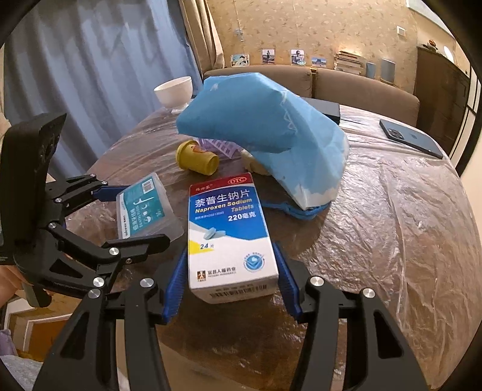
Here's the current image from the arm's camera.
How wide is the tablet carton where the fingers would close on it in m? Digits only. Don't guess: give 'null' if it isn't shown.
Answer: 0.046
